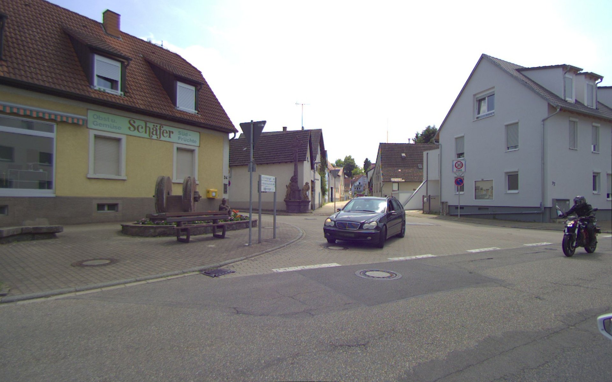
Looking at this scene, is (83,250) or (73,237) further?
(73,237)

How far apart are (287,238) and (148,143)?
348 inches

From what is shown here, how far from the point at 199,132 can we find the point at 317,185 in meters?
24.7

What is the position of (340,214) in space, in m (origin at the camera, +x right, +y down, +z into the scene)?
(0.90, 0.57, 8.73)

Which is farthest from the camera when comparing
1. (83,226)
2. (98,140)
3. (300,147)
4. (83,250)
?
(300,147)

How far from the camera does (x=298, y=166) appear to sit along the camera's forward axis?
25.3 meters

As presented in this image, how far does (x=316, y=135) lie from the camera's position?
148 ft

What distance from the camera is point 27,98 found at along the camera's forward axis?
10848 millimetres

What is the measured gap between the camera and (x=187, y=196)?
1079cm

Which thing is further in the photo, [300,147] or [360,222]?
[300,147]

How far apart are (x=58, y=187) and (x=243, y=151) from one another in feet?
59.4

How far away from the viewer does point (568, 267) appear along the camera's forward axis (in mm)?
6516

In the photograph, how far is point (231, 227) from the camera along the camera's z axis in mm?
11427

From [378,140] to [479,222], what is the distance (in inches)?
1301

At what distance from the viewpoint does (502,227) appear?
1478 cm

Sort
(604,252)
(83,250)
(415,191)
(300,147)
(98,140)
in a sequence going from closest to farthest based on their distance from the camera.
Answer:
1. (83,250)
2. (604,252)
3. (98,140)
4. (300,147)
5. (415,191)

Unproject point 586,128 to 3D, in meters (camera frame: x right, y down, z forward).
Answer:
(18.07, -4.04, 20.38)

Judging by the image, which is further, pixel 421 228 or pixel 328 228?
pixel 421 228

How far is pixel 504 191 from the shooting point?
2068cm

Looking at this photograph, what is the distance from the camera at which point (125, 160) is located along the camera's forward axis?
13.4m

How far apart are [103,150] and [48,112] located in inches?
87.6

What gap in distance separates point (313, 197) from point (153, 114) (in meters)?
23.1

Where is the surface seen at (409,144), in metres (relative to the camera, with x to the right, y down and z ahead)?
(15.61, -7.25, 48.35)
